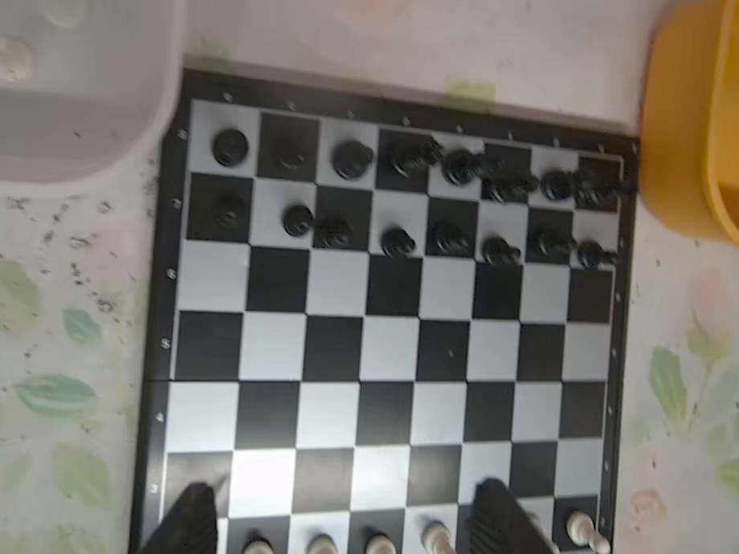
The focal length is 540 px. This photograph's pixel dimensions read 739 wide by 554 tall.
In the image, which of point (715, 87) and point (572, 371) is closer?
point (715, 87)

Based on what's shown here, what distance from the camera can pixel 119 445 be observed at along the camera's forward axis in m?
0.279

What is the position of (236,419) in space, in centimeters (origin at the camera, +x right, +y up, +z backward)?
(-6.8, -6.5, -27.9)

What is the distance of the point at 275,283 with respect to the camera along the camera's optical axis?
277 millimetres

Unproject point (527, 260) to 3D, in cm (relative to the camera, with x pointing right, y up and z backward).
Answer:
(9.1, 1.1, -32.2)

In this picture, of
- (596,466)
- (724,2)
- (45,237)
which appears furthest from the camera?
(596,466)

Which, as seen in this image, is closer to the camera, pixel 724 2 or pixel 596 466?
pixel 724 2

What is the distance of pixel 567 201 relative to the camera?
32.6 cm

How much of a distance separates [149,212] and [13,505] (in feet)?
0.477

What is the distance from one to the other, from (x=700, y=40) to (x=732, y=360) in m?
0.214

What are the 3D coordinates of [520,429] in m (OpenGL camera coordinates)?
(0.087, -0.081, -0.332)

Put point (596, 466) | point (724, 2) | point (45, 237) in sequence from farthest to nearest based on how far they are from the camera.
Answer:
point (596, 466), point (724, 2), point (45, 237)

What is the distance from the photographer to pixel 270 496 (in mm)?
289

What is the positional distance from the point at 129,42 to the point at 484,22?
201mm

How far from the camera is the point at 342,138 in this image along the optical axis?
279 millimetres

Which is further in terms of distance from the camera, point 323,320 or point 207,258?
point 323,320

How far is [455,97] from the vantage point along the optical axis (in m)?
0.314

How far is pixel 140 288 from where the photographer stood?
0.272 meters

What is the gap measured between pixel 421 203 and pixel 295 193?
7.0 cm

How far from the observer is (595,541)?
33.5cm

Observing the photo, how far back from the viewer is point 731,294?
39.4 cm

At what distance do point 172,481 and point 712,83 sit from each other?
34.0 centimetres

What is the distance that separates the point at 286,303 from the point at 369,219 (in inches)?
2.36
